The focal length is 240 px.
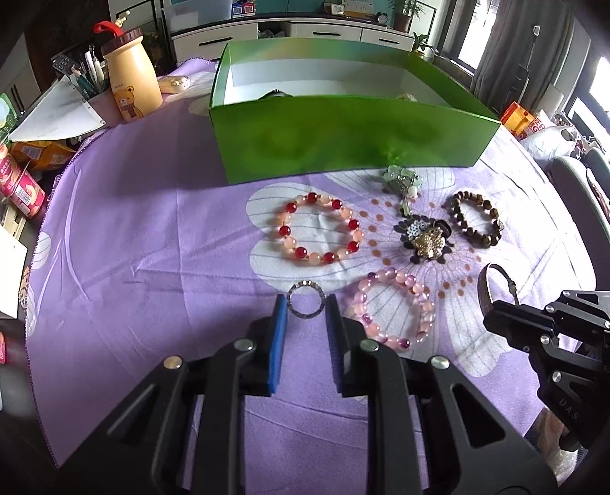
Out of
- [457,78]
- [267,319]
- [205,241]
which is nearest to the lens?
[267,319]

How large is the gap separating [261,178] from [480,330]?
21.5 cm

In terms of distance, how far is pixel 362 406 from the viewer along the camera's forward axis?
0.11 m

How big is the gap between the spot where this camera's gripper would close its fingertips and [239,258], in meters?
0.05

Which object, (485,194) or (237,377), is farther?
(485,194)

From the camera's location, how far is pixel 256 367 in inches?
2.84

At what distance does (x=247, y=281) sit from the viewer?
0.14 meters

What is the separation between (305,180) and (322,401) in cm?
16.2

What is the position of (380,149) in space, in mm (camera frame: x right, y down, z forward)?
(63, -78, 180)

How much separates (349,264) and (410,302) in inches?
1.98

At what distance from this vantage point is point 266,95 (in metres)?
0.20

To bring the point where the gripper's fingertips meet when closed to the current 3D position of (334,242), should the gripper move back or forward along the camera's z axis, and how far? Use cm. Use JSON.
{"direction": "forward", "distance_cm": 3.2}

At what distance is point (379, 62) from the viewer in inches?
10.60

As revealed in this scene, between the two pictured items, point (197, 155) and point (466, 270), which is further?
point (197, 155)

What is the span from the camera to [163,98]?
0.27 metres

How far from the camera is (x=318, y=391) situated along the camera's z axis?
115 millimetres

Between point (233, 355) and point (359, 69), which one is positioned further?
point (359, 69)

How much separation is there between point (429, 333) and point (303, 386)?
8.9 cm

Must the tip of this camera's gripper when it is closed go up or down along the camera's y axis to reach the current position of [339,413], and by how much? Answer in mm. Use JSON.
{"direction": "down", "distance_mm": 65}

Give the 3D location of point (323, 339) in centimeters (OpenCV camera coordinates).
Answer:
(1.1, 5.8, 13.0)

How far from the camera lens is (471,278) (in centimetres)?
15.4

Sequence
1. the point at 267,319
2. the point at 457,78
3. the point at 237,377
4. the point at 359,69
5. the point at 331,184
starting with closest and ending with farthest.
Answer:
the point at 237,377 < the point at 267,319 < the point at 331,184 < the point at 359,69 < the point at 457,78

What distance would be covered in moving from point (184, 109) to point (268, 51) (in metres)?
0.14

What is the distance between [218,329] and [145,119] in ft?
0.99

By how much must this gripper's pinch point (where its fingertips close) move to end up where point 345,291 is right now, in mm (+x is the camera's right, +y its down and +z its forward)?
(26, -3, 15)

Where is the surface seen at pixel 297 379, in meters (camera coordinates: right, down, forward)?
(-0.004, 0.079, 0.118)

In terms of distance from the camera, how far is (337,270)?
153 millimetres
